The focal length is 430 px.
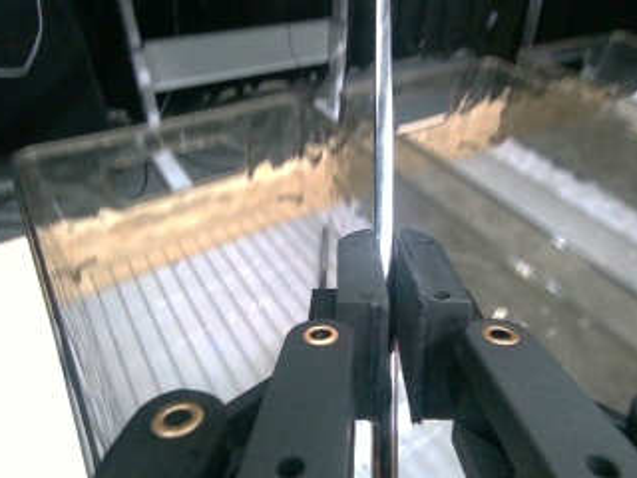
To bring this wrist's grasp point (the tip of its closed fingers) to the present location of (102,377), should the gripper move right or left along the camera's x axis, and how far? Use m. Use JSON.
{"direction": "left", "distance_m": 0.114}

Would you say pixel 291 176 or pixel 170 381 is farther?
pixel 291 176

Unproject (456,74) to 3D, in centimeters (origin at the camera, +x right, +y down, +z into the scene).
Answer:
(10.9, -13.0, 33.4)

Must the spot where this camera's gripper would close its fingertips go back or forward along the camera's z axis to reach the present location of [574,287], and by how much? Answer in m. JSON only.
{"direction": "forward", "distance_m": 0.061}

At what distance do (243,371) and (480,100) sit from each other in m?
0.290

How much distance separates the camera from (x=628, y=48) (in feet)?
1.353

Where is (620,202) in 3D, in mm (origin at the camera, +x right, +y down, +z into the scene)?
(214, -26, 291)

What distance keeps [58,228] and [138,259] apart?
0.147 ft

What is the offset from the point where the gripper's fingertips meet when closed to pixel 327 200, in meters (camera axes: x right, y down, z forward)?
(-0.011, -0.033, 0.171)

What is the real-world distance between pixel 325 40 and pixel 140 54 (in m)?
0.693

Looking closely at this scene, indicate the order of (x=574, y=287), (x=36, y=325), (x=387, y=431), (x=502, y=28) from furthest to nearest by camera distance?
(x=502, y=28)
(x=36, y=325)
(x=574, y=287)
(x=387, y=431)

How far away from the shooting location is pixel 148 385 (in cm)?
20.7

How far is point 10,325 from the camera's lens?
23.8cm

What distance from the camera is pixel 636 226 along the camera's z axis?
28.7 centimetres

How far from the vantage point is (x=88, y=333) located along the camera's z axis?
0.227m

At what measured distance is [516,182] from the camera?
0.341m

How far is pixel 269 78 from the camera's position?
1.970 metres

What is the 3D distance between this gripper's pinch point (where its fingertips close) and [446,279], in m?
0.033

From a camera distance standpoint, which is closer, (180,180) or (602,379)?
(602,379)

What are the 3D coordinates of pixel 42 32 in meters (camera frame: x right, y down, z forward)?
(-0.669, -0.502, 1.091)

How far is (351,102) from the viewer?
279 millimetres

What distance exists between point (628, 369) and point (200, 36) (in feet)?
5.139

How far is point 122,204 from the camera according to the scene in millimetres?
258

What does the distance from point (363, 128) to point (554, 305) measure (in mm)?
158

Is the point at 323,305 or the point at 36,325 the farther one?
the point at 36,325

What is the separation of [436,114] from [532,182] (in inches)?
3.77

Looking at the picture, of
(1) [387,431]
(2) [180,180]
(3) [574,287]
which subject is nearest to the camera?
(1) [387,431]
